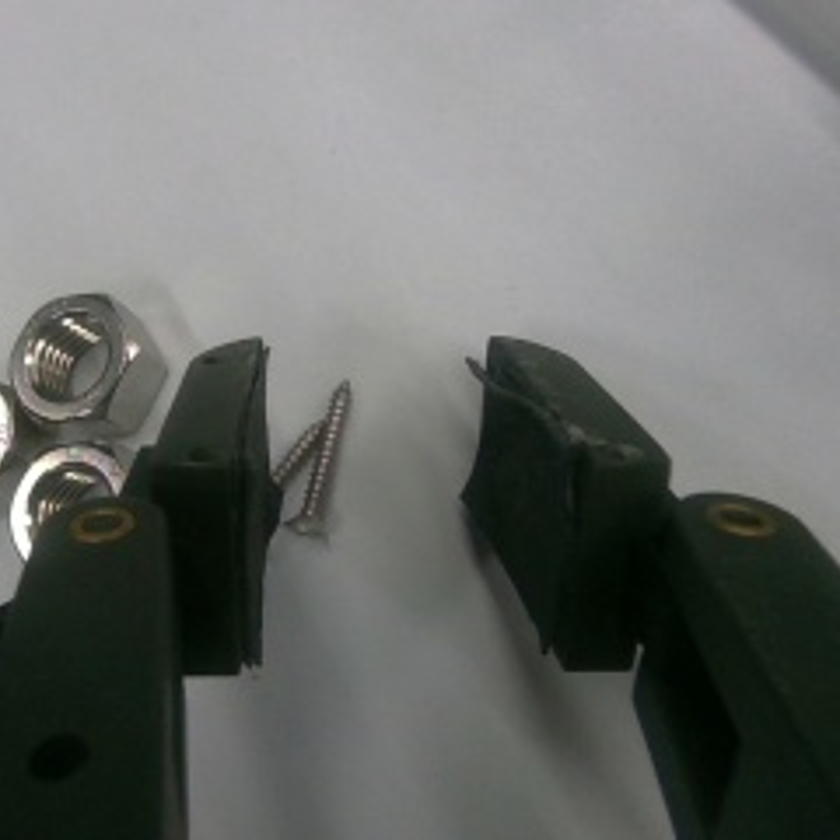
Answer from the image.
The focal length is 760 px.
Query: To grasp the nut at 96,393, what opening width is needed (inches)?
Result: I'd put it at 0.9 in.
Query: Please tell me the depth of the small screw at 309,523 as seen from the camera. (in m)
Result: Around 0.110 m.
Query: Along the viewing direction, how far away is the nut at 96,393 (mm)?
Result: Looks like 112 mm.
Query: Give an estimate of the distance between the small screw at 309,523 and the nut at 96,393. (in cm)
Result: The distance is about 3.7 cm.
